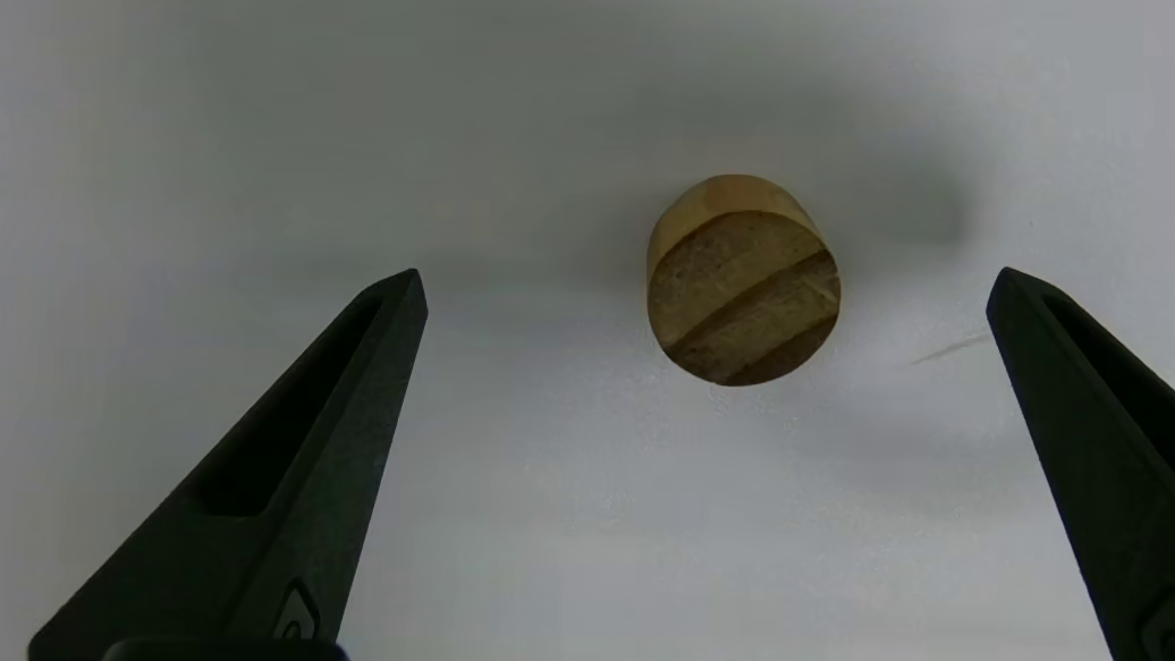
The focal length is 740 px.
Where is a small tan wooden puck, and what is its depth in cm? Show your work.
Position in the image: (743, 287)
Edge pixels: (683, 194), (787, 372)
Apparent size = sqrt((787 - 683)^2 + (372 - 194)^2) = 206 px
True size: about 3.5 cm
Depth = focal length * true size / apparent size = 740 * 3.5 / 206 = 12.6 cm
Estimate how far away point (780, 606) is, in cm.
17.8
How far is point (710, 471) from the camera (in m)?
0.161
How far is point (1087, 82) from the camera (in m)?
0.126
